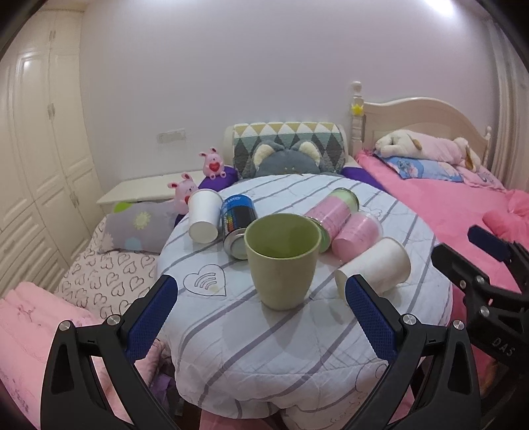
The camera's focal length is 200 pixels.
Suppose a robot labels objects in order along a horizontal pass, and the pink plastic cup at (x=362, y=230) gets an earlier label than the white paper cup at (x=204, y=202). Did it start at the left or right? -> Right
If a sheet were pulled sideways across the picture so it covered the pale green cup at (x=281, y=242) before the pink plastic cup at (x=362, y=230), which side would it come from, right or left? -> Left
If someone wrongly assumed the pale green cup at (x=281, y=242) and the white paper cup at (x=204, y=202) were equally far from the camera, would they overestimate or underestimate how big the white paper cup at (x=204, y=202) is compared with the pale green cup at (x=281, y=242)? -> Underestimate
